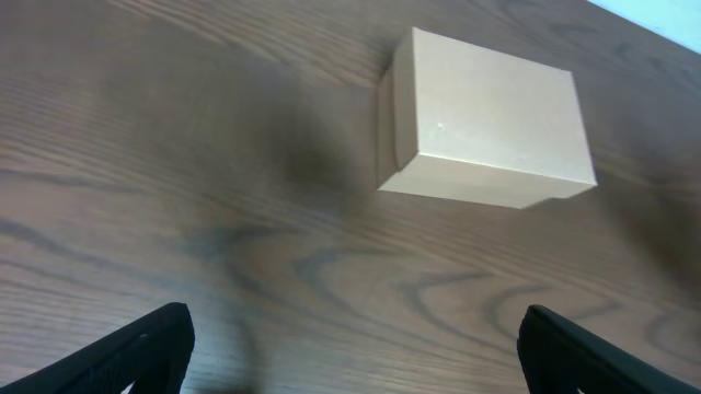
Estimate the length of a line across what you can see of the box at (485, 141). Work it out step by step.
Actual size ~ 15.8 cm
Edge pixels: (478, 201), (497, 53)
Apparent size = sqrt((497 - 478)**2 + (201 - 53)**2) = 149 px
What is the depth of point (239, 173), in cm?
34.6
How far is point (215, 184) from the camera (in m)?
0.337
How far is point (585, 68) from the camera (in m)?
0.566
